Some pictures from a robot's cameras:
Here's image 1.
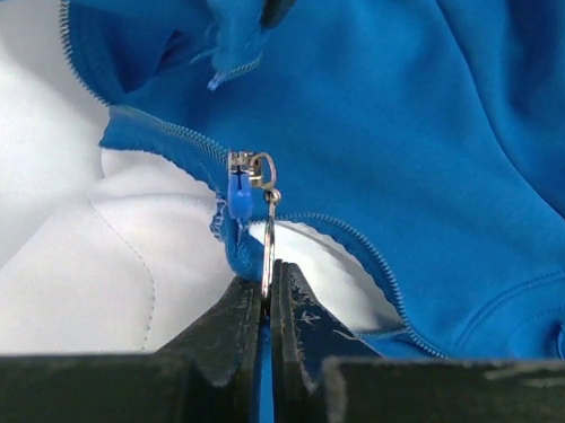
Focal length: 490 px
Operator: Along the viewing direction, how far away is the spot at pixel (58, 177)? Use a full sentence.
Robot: The camera depth at the spot at pixel (58, 177) is 27.9 cm.
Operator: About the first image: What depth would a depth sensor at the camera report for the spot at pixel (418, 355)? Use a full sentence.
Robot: The spot at pixel (418, 355) is at a depth of 27.8 cm.
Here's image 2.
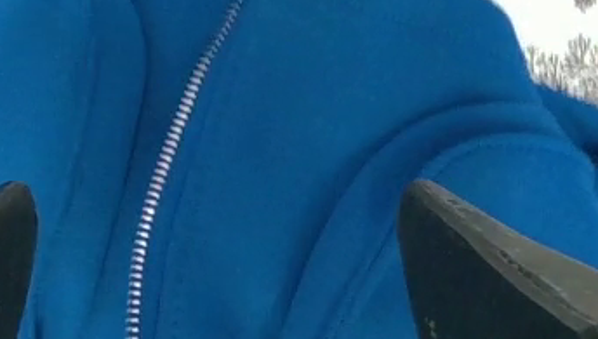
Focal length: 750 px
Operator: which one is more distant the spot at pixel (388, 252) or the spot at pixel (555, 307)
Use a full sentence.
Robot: In this photo, of the spot at pixel (388, 252) and the spot at pixel (555, 307), the more distant one is the spot at pixel (388, 252).
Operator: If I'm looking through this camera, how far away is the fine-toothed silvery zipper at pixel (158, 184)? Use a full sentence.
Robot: The fine-toothed silvery zipper at pixel (158, 184) lies at roughly 22.2 cm from the camera.
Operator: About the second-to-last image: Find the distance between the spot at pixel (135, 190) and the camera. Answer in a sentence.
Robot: The distance between the camera and the spot at pixel (135, 190) comes out to 24.7 cm.
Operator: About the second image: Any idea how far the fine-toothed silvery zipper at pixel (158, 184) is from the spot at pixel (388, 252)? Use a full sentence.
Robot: Going straight from the fine-toothed silvery zipper at pixel (158, 184) to the spot at pixel (388, 252) covers 6.9 cm.
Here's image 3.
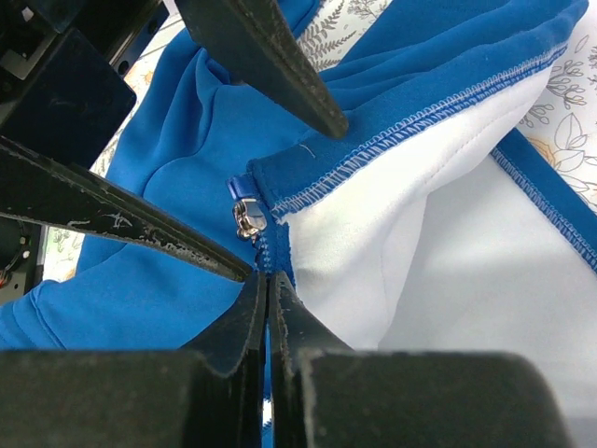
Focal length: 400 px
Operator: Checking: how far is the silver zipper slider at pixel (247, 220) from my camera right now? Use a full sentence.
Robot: The distance between the camera and the silver zipper slider at pixel (247, 220) comes out to 14.1 cm.
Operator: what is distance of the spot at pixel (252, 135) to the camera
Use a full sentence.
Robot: The range from the camera to the spot at pixel (252, 135) is 33.1 cm.
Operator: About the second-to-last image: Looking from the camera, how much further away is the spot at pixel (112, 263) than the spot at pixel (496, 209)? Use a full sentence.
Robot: Taking the spot at pixel (496, 209) as the reference, the spot at pixel (112, 263) is farther away by 3.1 cm.
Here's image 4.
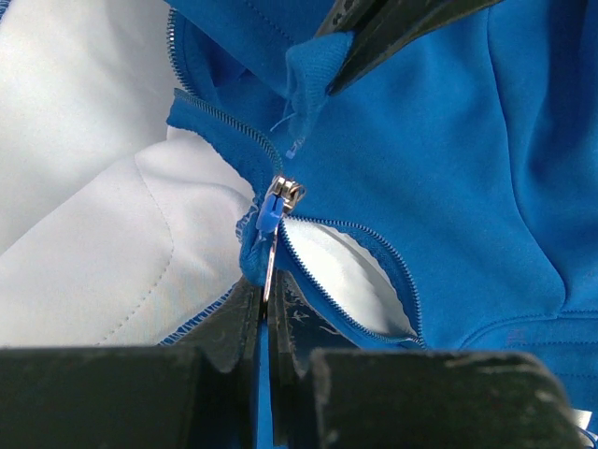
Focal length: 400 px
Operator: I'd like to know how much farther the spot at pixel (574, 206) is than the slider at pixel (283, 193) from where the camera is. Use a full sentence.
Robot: The spot at pixel (574, 206) is more remote from the camera than the slider at pixel (283, 193) by 18.4 cm.
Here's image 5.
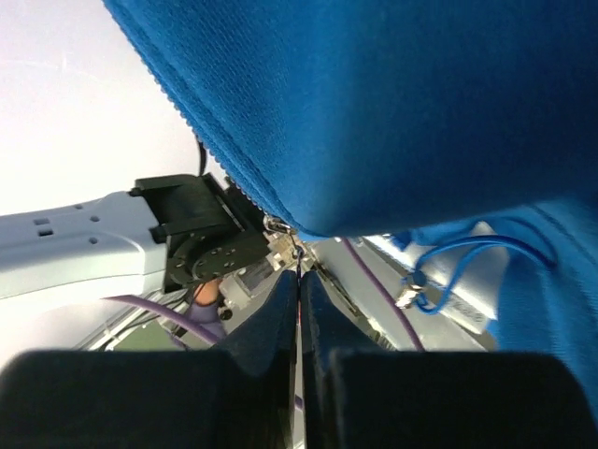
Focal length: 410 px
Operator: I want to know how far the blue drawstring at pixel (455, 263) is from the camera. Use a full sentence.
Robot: Relative to the camera, the blue drawstring at pixel (455, 263) sits at a depth of 14.6 cm.
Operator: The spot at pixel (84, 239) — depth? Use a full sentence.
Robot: In this image, the depth of the spot at pixel (84, 239) is roughly 25.9 cm.
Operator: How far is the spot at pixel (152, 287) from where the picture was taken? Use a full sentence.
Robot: From the viewpoint of this photo, the spot at pixel (152, 287) is 29.9 cm away.
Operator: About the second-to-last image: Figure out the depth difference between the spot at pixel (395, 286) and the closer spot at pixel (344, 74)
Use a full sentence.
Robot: Relative to the camera, the spot at pixel (395, 286) is deeper than the spot at pixel (344, 74) by 14.8 cm.
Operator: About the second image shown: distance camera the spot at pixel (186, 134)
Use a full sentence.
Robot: The camera depth at the spot at pixel (186, 134) is 22.4 cm.
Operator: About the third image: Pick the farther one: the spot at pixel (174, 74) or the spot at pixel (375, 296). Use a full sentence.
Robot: Of the spot at pixel (174, 74) and the spot at pixel (375, 296), the more distant from the viewpoint is the spot at pixel (174, 74).
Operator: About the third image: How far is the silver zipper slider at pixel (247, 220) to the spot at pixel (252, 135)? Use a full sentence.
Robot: In the real scene, the silver zipper slider at pixel (247, 220) and the spot at pixel (252, 135) are separated by 20.4 cm, point to point.
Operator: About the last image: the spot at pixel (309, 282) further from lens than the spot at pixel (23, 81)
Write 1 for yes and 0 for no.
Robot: 0
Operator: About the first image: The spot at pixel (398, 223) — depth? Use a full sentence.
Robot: The camera depth at the spot at pixel (398, 223) is 28.9 cm.
